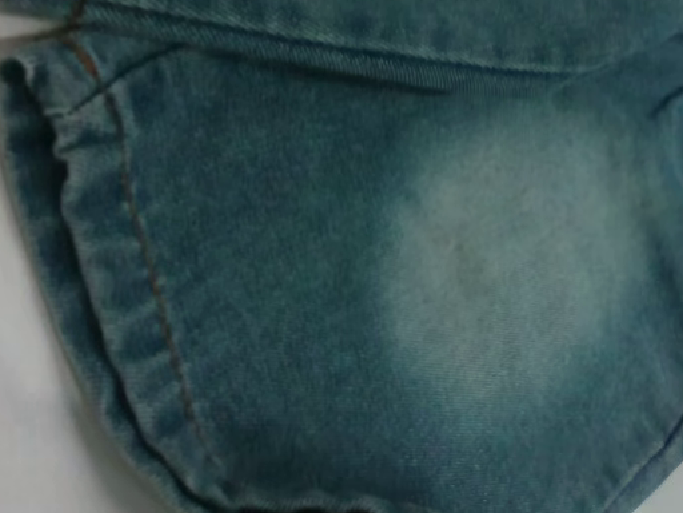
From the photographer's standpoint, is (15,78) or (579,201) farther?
(579,201)

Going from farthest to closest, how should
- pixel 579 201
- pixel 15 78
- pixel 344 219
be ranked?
1. pixel 579 201
2. pixel 344 219
3. pixel 15 78

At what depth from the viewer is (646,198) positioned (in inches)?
13.93

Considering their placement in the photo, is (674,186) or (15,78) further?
(674,186)

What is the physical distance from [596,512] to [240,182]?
7.21 inches

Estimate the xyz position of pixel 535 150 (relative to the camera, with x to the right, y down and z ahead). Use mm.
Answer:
(70, -39, 299)

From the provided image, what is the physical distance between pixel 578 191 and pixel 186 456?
197mm

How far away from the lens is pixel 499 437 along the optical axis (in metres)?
0.264

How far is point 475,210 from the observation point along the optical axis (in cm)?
26.9

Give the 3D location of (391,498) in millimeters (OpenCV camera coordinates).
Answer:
(14, 66, 226)

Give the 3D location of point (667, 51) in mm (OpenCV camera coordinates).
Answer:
(138, -87, 353)

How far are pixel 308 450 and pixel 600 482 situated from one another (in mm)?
141

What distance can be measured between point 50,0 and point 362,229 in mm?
104

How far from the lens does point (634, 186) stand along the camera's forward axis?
0.347 meters

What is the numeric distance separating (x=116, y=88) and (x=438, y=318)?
123mm

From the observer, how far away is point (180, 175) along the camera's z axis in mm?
188

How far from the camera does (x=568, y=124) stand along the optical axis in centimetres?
31.6

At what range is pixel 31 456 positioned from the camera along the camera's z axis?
160 mm

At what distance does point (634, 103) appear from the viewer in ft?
1.155

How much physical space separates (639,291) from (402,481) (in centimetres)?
16.3

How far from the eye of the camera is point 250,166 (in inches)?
8.00

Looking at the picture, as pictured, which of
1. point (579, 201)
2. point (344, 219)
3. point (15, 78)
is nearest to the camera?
point (15, 78)

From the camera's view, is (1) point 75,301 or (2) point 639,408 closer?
(1) point 75,301
